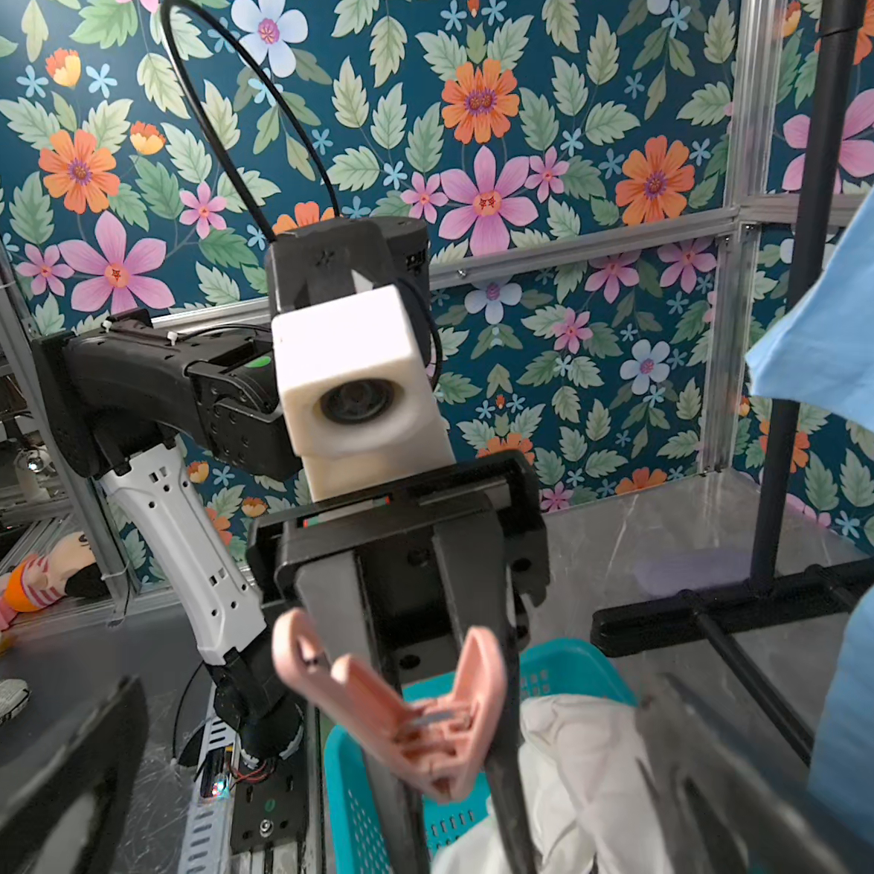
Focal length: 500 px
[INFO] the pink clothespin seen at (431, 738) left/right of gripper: right
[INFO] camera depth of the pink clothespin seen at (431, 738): 10.6 centimeters
